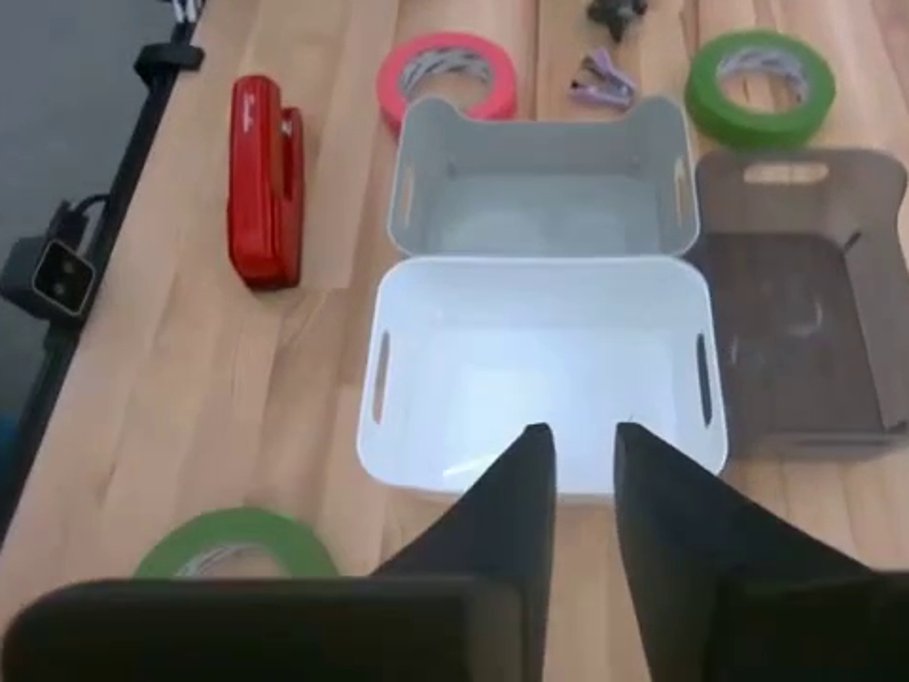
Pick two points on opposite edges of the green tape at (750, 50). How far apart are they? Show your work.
Actual span ~ 12.2 cm
Edge pixels: (686, 89), (834, 89)
Span in the image = 834 - 686 = 148 px
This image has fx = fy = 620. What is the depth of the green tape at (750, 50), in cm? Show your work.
Depth = focal length * actual span / span in the image = 620 * 12.2 / 148 = 51.1 cm
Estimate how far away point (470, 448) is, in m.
0.40
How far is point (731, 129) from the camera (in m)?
0.49
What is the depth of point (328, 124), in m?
0.53
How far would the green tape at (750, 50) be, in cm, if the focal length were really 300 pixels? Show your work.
Depth = focal length * actual span / span in the image = 300 * 12.2 / 148 = 24.7 cm
